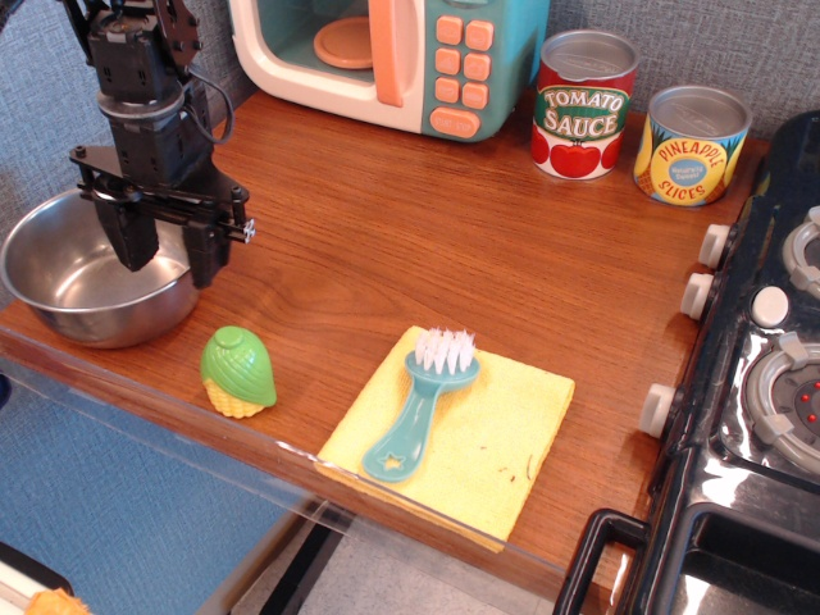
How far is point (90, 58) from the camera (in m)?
0.362
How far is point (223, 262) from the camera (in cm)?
44.7
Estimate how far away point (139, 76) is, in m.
0.356
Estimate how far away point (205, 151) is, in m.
0.420
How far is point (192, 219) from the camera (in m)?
0.403
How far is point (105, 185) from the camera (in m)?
0.417
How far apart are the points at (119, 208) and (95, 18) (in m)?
0.099
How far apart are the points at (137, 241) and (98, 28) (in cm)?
13.0
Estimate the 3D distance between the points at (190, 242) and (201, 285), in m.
0.031
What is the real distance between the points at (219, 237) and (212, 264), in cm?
1.6
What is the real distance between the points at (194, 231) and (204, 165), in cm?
3.6
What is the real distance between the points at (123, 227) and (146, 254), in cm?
3.2
